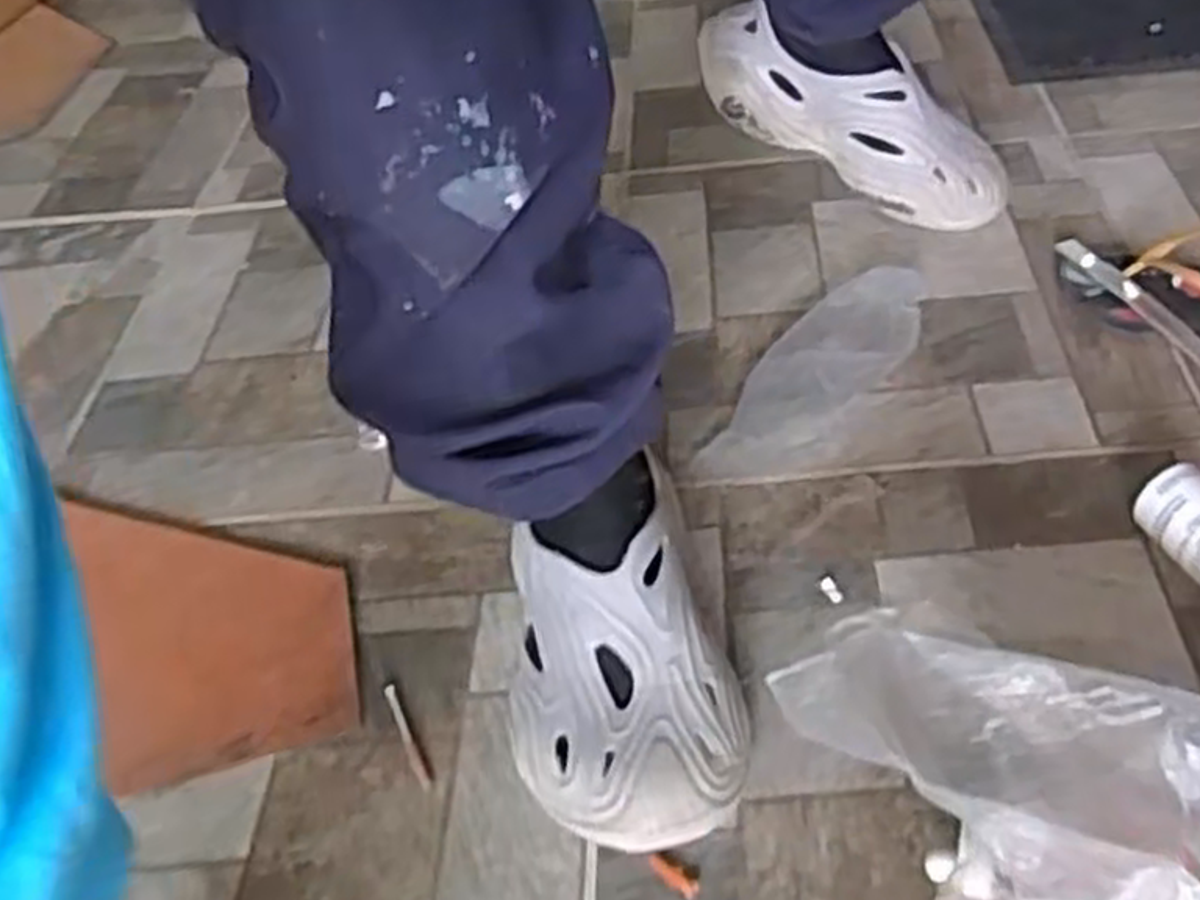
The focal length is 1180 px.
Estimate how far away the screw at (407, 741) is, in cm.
63.6
